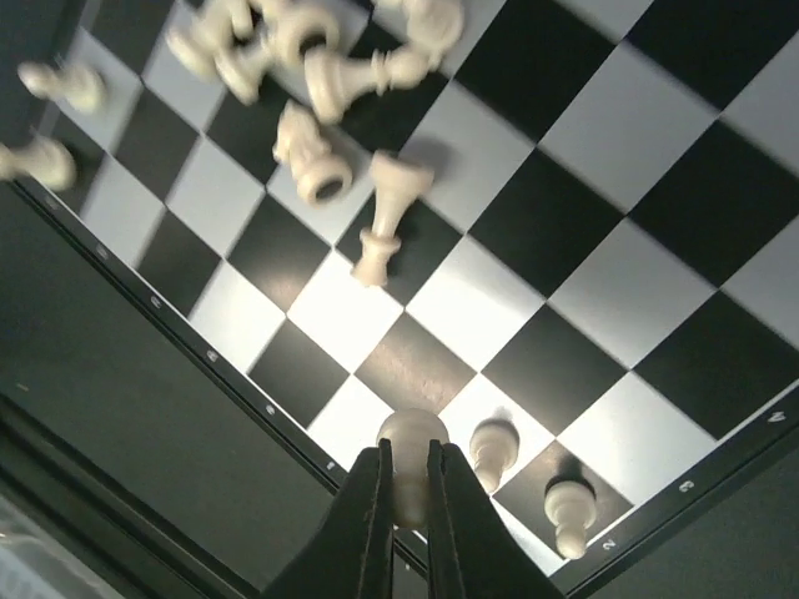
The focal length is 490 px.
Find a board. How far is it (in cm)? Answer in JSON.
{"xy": [592, 290], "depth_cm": 14.1}
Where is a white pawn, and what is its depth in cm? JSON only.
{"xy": [337, 80], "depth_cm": 13.6}
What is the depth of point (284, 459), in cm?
20.8
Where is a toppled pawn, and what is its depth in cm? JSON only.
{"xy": [322, 175], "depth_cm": 14.3}
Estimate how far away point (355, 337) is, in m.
0.168
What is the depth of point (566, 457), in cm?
15.4
